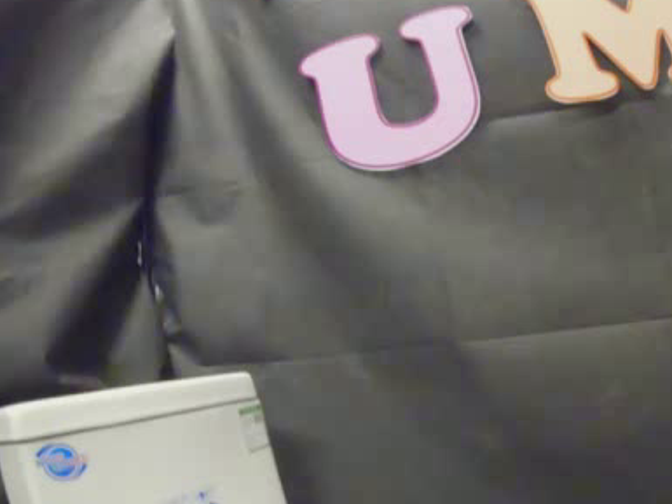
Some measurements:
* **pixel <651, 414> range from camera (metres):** 0.661
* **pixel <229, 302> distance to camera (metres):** 0.942
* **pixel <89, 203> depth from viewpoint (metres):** 0.909
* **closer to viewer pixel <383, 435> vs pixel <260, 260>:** pixel <383, 435>
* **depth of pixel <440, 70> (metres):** 0.888
